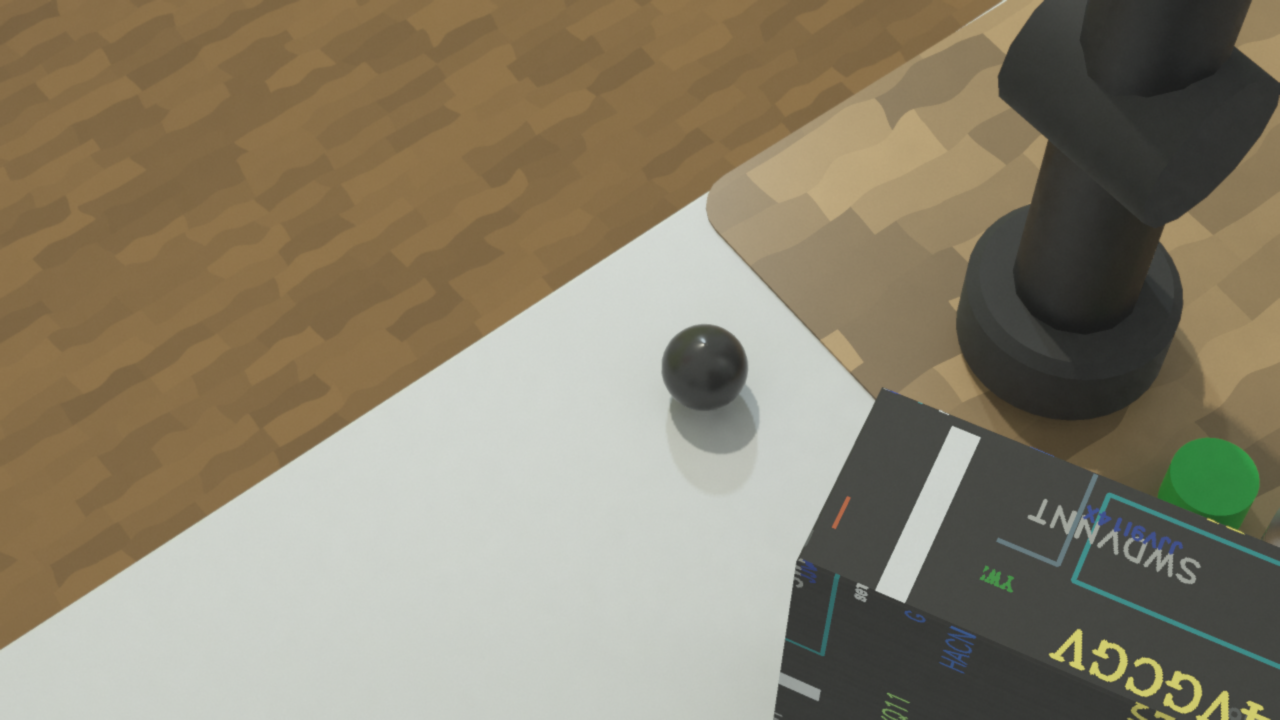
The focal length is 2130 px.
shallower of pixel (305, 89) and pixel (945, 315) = pixel (945, 315)
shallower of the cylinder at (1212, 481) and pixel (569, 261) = the cylinder at (1212, 481)
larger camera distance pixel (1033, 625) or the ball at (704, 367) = the ball at (704, 367)
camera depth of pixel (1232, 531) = 21 inches
